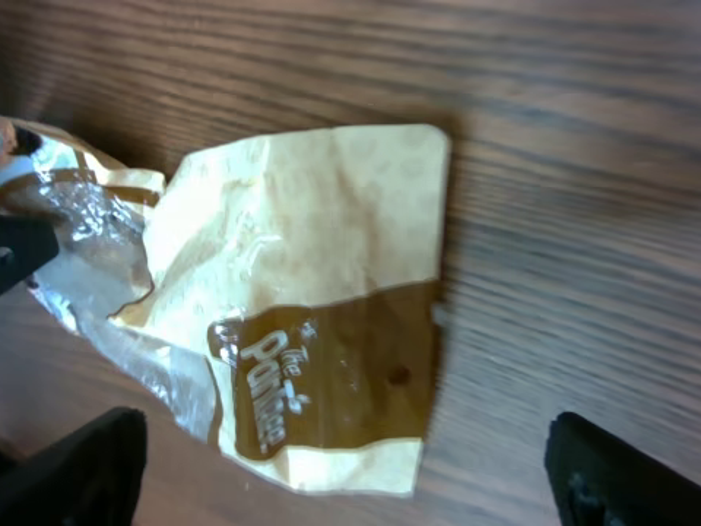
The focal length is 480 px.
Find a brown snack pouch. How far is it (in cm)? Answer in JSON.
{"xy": [292, 234], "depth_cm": 13.1}
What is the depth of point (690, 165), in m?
0.111
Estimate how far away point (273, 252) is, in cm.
13.1
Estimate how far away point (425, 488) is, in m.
0.187
